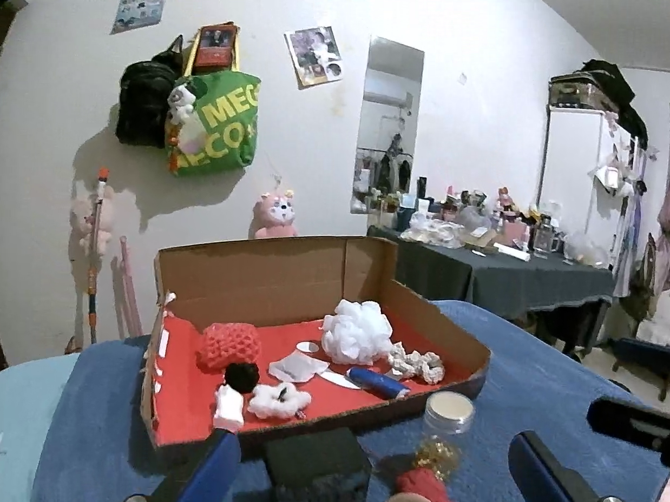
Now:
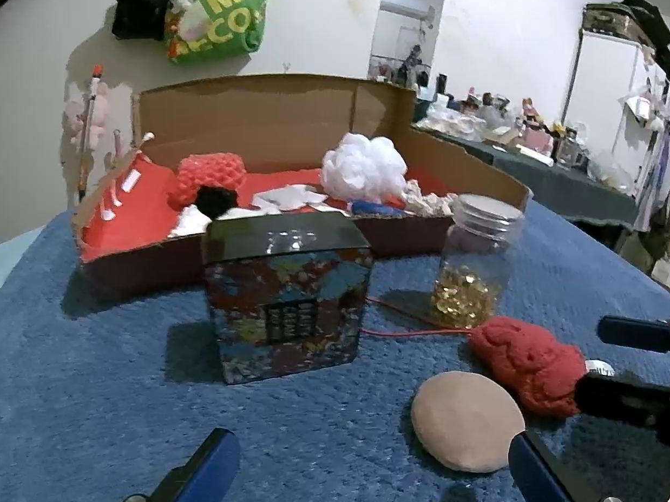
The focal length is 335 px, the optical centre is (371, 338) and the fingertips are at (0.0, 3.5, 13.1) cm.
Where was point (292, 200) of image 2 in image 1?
[302, 371]
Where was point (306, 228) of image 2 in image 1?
[328, 452]
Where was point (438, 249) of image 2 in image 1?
[418, 414]
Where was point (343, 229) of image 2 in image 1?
[352, 454]
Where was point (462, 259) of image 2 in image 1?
[434, 433]
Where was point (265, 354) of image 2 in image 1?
out of view
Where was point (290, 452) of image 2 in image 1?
out of view
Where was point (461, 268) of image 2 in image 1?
[434, 437]
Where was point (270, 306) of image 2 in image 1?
[312, 498]
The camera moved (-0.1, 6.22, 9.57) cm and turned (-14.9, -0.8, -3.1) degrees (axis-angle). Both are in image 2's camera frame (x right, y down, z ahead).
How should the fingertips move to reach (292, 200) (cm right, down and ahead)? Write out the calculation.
Match in image 1: (302, 371)
Lens distortion: too large to triangulate
Depth by eye ≈ 29.3 cm
Right of the camera ≈ -7.6 cm
Down from the camera ≈ -13.2 cm
From the fingertips = (right, down, depth) - fingertips = (-7.6, -13.2, 29.3) - (0.0, 3.5, 13.1) = (-7.6, -16.7, 16.2) cm
Between the fingers? no
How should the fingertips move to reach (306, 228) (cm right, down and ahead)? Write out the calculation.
Match in image 1: (328, 452)
Lens distortion: too large to triangulate
Depth by eye ≈ 13.4 cm
Right of the camera ≈ -2.8 cm
Down from the camera ≈ -4.7 cm
From the fingertips = (right, down, depth) - fingertips = (-2.8, -4.7, 13.4) - (0.0, 3.5, 13.1) = (-2.8, -8.2, 0.3) cm
Between the fingers? no
